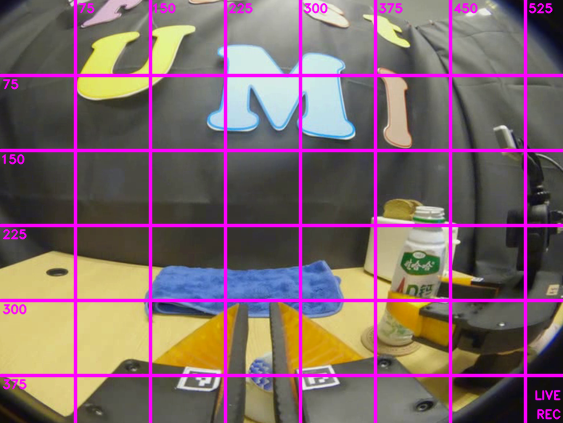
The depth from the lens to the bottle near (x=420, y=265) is 238 millimetres.
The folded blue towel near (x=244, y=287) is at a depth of 434 millimetres.
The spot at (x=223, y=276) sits 491 millimetres from the camera.
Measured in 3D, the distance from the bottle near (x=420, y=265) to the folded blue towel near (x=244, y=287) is 320 millimetres.
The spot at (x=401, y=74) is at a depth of 666 millimetres.
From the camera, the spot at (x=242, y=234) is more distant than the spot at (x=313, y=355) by 521 millimetres.
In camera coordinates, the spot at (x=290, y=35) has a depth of 577 millimetres.
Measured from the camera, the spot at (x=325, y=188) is 640 millimetres away.
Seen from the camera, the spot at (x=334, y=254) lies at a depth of 678 millimetres.
